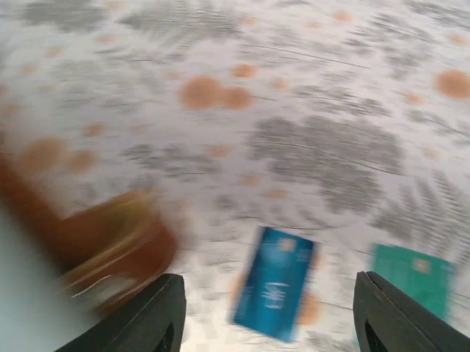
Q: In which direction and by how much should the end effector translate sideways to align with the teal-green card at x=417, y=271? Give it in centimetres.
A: right 12.2 centimetres
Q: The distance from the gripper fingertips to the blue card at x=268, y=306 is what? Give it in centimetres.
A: 17.9 centimetres
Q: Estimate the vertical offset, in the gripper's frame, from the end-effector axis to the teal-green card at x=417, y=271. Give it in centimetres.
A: down 11.4 centimetres
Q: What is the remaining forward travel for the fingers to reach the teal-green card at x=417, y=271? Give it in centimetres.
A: 13.8 centimetres
